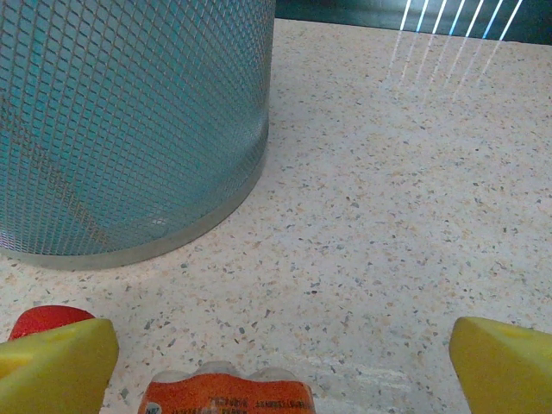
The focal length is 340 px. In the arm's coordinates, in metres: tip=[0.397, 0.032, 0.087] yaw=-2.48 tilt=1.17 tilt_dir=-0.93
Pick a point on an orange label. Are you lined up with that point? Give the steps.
Orange label: pixel (205, 392)
Going straight down, the gripper lands at: (276, 398)
Offset right in the image: about -0.021 m
Offset up in the image: about -0.011 m
Image right, in the arm's axes = (cos(yaw), sin(yaw)) = (cos(-2.48), sin(-2.48)) = (-0.789, -0.614)
Image up, in the arm's axes = (-sin(yaw), cos(yaw)) = (0.614, -0.789)
Move = offset right * image right + offset up * image up = -0.021 * (-0.789, -0.614) + (-0.011) * (0.614, -0.789) = (0.010, 0.022) m
New position = tip + move = (0.397, 0.032) + (0.010, 0.022) = (0.407, 0.054) m
Length of the move = sqrt(0.010^2 + 0.022^2) = 0.024 m
Lined up (within 0.02 m)? 0.024 >= 0.02, so no
